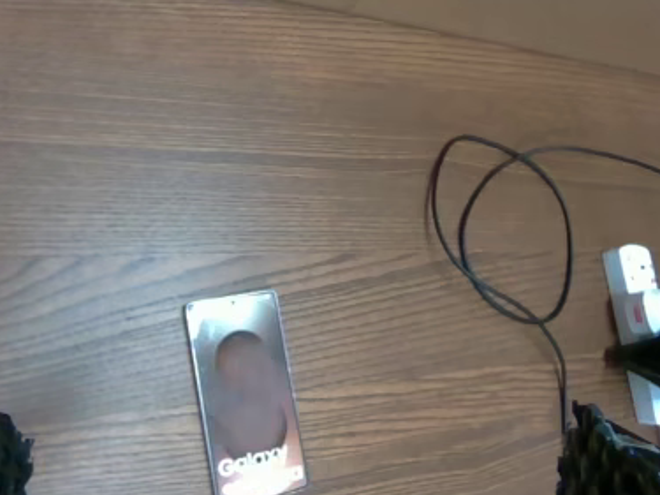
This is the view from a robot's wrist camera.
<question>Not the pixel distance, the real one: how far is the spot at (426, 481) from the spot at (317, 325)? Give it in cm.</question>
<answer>~17.8 cm.</answer>
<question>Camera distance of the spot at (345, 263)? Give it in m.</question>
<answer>~0.534 m.</answer>
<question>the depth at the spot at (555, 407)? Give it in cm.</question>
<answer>~62.5 cm.</answer>
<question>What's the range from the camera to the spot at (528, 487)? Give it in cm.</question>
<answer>~58.6 cm.</answer>
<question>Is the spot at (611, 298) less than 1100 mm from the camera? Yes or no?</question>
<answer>Yes.</answer>
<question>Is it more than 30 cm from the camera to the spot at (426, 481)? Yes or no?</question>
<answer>Yes.</answer>
